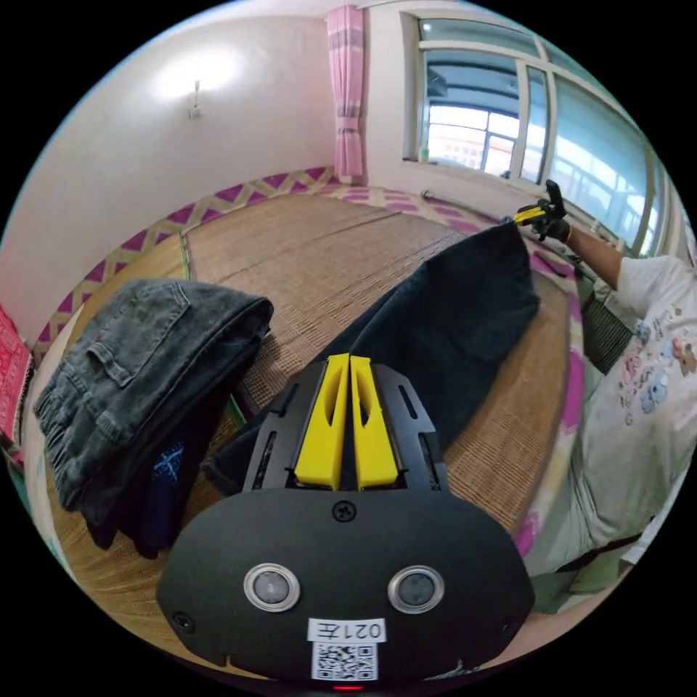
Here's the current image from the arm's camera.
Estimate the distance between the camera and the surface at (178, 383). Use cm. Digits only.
17.3
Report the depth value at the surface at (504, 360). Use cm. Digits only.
31.2
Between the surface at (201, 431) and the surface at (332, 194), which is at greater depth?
surface at (332, 194)
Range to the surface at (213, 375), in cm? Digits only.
21.0
